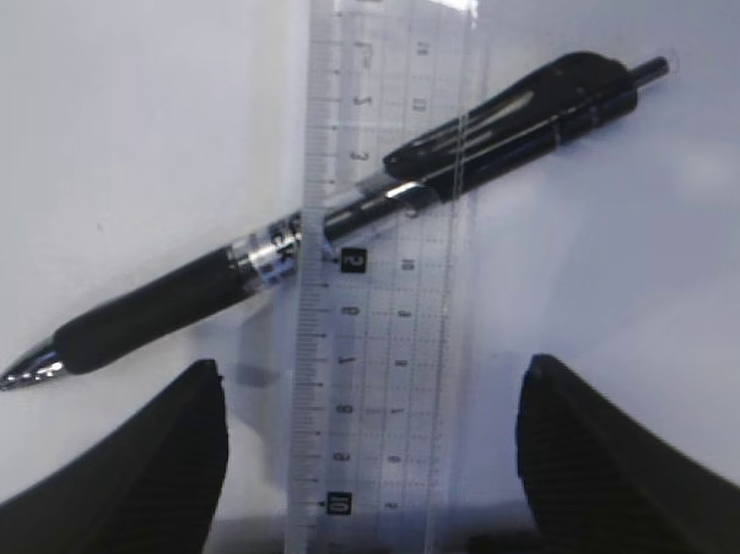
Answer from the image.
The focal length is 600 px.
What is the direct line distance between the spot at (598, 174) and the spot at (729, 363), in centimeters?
5.3 cm
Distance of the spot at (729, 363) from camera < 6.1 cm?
nope
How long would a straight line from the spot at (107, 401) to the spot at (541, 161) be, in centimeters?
10.6 cm
